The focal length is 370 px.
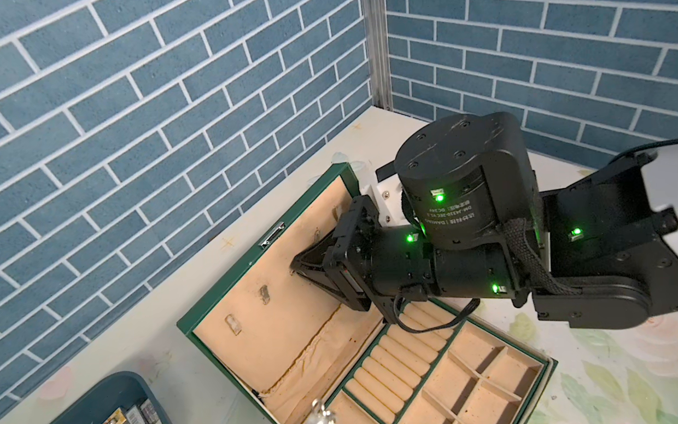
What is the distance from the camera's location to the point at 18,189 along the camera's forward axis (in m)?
0.436

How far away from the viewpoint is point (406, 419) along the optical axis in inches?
14.49

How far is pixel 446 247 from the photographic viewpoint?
221 mm

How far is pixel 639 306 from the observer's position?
0.626 feet

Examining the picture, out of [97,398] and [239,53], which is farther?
[239,53]

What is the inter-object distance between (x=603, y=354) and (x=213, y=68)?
638 mm

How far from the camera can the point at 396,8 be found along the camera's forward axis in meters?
0.751

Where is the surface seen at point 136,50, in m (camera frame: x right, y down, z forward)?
(-0.276, -0.203, 0.491)

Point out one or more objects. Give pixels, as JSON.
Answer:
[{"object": "thin pale-gold link jewelry chain", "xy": [317, 423]}]

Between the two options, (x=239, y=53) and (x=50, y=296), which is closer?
(x=50, y=296)

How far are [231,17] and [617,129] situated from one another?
0.622 m

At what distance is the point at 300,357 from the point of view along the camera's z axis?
0.386m

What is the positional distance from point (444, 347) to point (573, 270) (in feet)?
0.734

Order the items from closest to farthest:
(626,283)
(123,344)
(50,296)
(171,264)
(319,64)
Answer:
1. (626,283)
2. (50,296)
3. (123,344)
4. (171,264)
5. (319,64)

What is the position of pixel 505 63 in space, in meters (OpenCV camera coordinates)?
(0.284, -0.237, 0.671)

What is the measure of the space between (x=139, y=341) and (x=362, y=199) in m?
0.454

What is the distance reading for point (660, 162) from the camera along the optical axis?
0.202 m

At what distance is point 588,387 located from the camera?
1.343 feet
